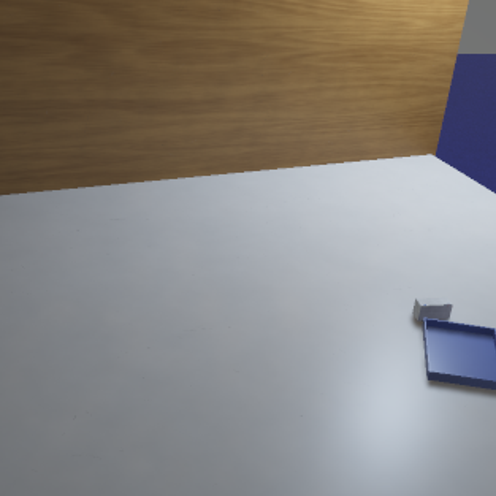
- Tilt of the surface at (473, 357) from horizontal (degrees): 0
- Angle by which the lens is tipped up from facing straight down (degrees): 62
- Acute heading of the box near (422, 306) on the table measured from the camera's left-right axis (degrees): 12
